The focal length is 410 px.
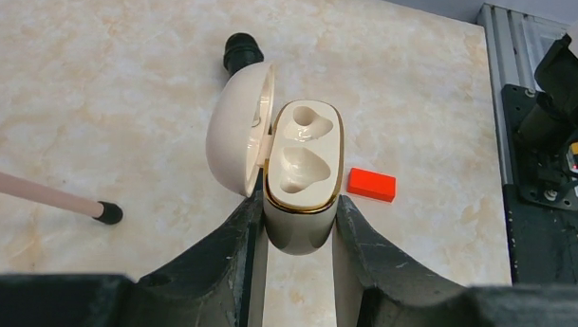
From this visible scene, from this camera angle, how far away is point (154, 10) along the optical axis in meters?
0.58

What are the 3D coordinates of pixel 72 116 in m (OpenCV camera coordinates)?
(-0.241, -0.053, 0.459)

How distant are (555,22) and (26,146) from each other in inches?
32.45

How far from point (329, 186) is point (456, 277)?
34.4 centimetres

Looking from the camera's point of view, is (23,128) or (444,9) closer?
(23,128)

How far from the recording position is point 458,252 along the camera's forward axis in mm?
419

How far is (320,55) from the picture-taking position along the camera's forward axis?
572mm

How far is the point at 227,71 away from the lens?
530 millimetres

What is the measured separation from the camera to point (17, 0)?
563mm

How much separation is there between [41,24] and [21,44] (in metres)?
0.04

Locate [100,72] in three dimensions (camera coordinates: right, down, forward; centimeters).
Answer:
(-23.1, -11.2, 50.3)

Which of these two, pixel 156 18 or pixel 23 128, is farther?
pixel 156 18

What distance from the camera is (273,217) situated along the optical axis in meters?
0.12

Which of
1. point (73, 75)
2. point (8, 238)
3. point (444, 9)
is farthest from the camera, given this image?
point (444, 9)

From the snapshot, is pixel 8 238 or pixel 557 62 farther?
pixel 557 62

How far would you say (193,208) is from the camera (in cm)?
41.2

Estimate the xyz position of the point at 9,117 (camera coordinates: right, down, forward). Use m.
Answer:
(-0.304, -0.051, 0.449)

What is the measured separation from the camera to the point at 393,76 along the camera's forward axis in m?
0.57

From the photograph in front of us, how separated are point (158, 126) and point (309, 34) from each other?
26.7 centimetres

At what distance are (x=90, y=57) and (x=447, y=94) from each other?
0.47m

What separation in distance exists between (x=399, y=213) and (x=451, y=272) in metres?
0.08

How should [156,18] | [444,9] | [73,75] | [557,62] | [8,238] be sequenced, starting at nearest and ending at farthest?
1. [8,238]
2. [557,62]
3. [73,75]
4. [156,18]
5. [444,9]

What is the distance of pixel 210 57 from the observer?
21.36 inches
